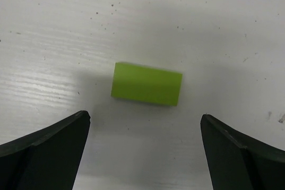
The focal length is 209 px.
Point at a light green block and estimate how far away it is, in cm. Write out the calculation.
Location: (147, 83)
Edges: (113, 78), (180, 89)
Span in pixels = √((180 - 113)² + (89 - 78)²) = 68 px
Physical span ≈ 5.1 cm
Depth = focal length × physical span / span in pixels = 209 × 5.1 / 68 = 15.7 cm
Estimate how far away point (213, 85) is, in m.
0.171
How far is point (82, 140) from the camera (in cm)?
14.1
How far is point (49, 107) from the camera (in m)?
0.157
